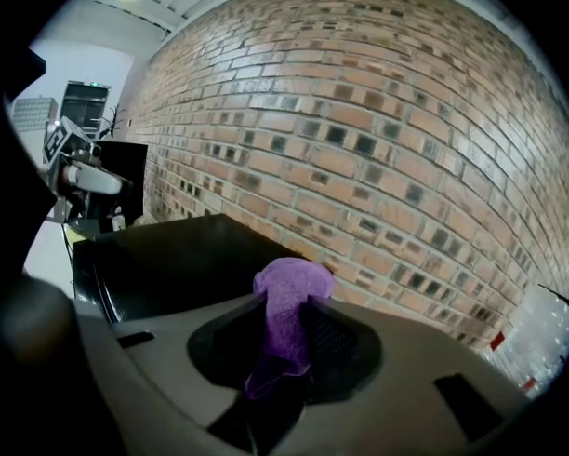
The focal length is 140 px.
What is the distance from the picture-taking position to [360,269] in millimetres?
331

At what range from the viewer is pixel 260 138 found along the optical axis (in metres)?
0.360

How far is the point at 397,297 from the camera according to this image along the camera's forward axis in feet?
0.986

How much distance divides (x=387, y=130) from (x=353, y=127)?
0.261 ft

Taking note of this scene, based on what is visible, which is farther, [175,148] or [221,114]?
[175,148]

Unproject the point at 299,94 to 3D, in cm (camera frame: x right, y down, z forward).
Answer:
(4.1, -36.1, 28.8)

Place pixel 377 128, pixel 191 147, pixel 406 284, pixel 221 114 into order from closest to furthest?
pixel 377 128 → pixel 406 284 → pixel 221 114 → pixel 191 147

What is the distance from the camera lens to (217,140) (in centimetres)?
42.5

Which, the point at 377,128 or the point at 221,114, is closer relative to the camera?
the point at 377,128

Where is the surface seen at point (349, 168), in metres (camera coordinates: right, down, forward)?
(0.151, -0.137, 0.293)

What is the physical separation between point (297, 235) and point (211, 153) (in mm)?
432

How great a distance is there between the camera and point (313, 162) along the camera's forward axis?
322 millimetres

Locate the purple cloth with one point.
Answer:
(290, 286)

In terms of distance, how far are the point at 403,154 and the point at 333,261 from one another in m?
0.315

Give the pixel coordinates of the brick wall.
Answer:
(405, 128)

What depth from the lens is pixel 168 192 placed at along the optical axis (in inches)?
24.70

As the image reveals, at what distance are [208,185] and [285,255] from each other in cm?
39.3

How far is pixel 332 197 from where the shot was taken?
324 millimetres

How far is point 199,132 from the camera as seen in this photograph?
454 millimetres
